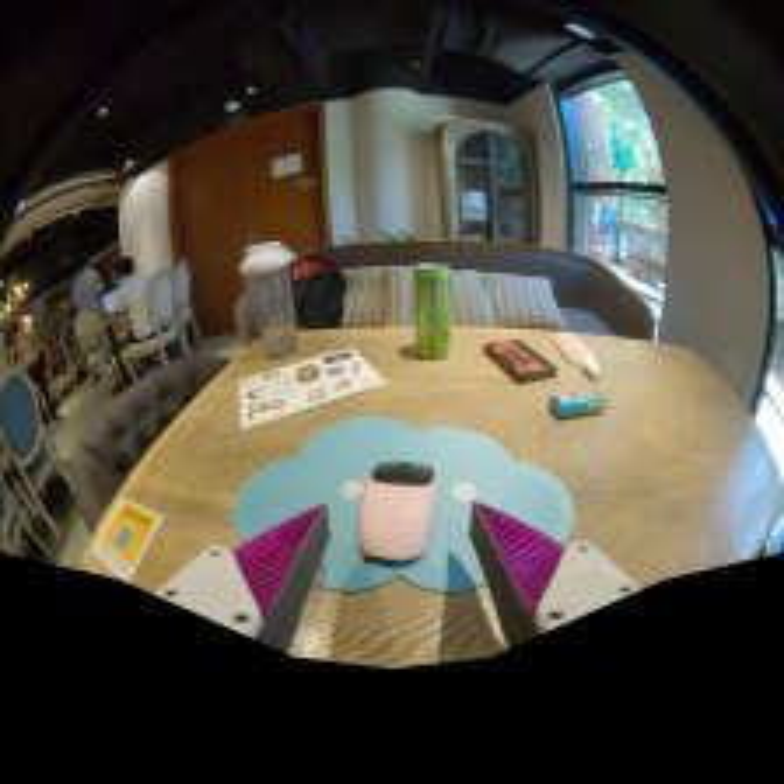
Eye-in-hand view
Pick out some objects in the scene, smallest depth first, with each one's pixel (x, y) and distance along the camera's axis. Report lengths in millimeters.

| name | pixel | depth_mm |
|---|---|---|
| pink computer mouse | [397, 502] | 223 |
| blue cloud-shaped mat | [330, 470] | 301 |
| blue battery | [586, 404] | 337 |
| black and red box | [526, 365] | 435 |
| green can | [432, 285] | 435 |
| sticker sheet | [278, 393] | 439 |
| clear plastic bottle | [267, 306] | 493 |
| striped cushion | [519, 302] | 1157 |
| striped cushion | [470, 306] | 1171 |
| black backpack | [320, 292] | 1334 |
| striped cushion | [365, 288] | 1365 |
| blue chair | [159, 295] | 1823 |

